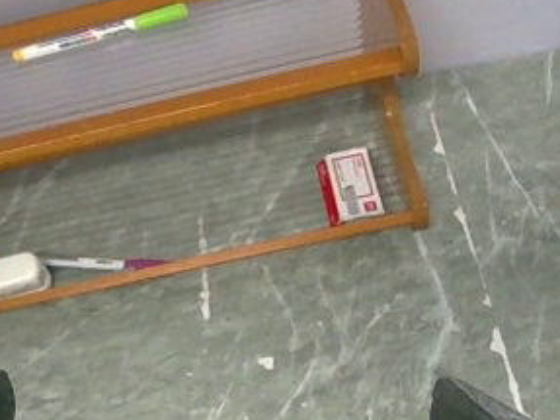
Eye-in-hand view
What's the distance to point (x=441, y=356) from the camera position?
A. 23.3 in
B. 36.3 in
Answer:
A
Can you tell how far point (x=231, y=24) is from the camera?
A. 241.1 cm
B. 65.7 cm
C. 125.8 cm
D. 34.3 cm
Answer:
B
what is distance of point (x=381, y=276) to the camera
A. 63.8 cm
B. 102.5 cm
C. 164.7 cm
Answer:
A
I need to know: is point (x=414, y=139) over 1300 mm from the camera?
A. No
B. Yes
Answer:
A
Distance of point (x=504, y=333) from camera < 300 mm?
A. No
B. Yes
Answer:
A
